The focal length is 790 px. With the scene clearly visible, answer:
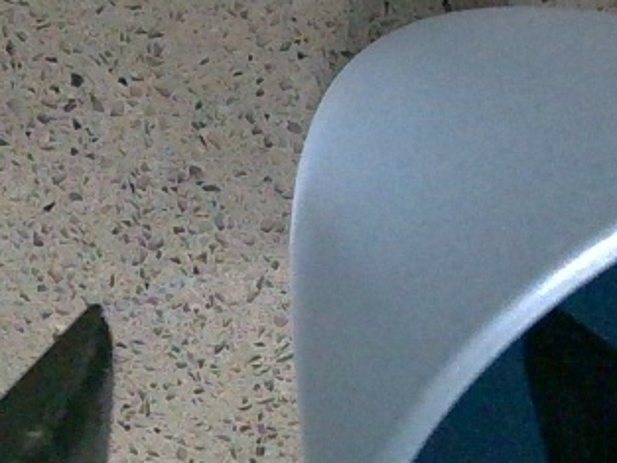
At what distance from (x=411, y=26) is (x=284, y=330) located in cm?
6.9

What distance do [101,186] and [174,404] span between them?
52 millimetres

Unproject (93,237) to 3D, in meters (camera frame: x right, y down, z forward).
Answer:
(-0.046, 0.001, 0.165)

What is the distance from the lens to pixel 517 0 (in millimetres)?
157

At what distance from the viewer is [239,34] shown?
15.5 cm

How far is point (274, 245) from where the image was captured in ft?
0.549

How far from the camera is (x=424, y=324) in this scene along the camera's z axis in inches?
2.79

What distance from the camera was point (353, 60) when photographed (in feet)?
0.512

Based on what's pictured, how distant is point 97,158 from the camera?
0.160m

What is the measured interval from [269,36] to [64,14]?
4.2cm

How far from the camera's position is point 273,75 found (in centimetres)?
15.8

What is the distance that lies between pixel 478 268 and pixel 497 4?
0.335ft

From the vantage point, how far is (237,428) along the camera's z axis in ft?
0.585

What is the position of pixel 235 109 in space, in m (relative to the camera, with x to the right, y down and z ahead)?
(-0.015, -0.025, 0.159)

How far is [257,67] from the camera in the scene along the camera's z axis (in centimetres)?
15.7

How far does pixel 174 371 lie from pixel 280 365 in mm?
23

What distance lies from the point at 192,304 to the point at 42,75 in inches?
2.27

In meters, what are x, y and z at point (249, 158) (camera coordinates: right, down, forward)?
(-0.012, -0.015, 0.162)
